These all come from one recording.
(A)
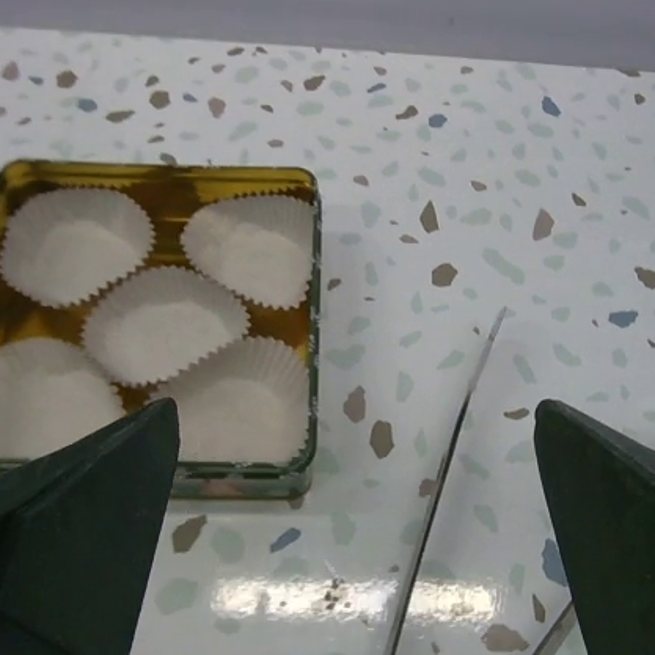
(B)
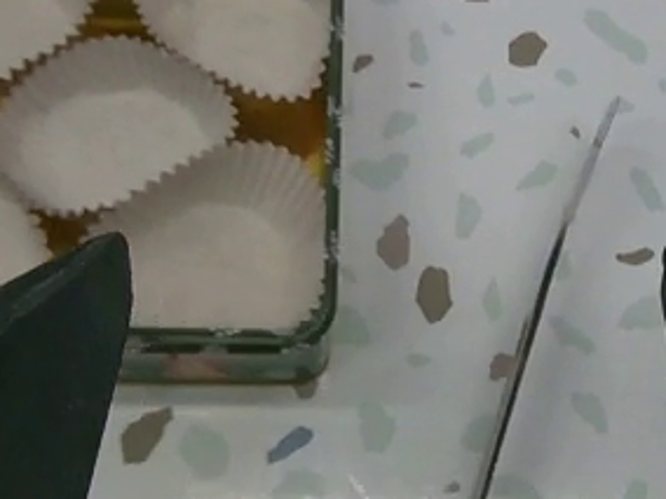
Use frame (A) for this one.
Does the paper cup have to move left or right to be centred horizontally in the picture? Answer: right
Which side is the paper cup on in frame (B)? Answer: left
